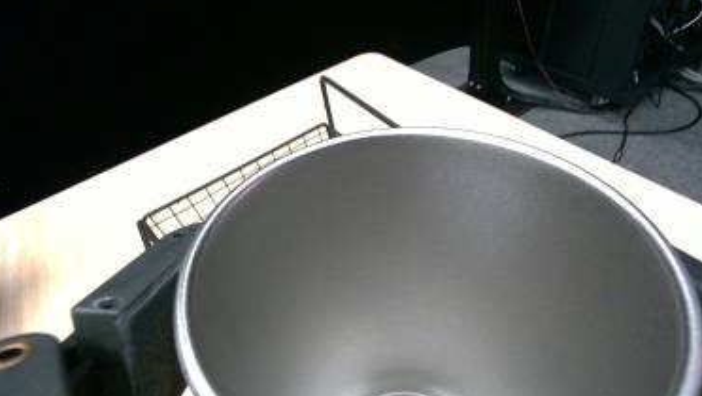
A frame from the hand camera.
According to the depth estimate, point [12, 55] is 0.79 metres from the camera.
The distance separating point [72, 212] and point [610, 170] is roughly 0.50 metres.
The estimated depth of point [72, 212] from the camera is 0.41 metres.
